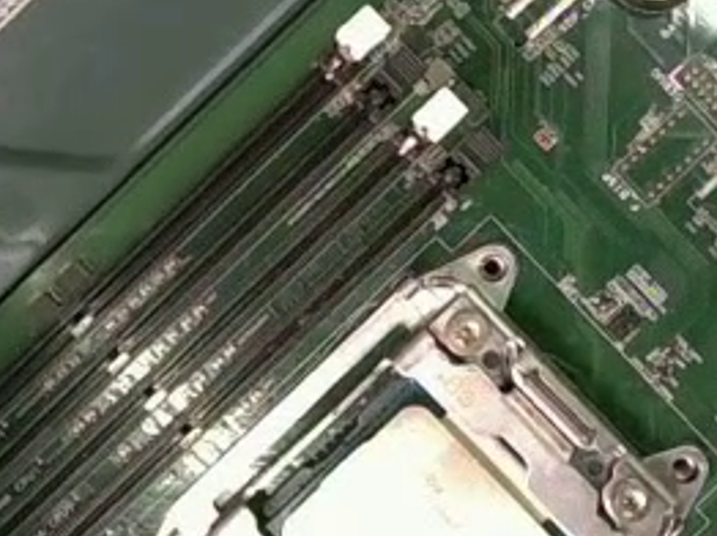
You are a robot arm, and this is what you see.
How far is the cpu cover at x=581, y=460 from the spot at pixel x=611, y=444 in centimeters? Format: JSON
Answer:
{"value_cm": 0.7}
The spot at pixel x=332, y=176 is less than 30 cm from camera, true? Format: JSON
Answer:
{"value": true}
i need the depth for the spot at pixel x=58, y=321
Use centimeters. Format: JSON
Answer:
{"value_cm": 21.6}
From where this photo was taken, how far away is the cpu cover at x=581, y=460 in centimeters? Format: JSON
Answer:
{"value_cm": 21.5}
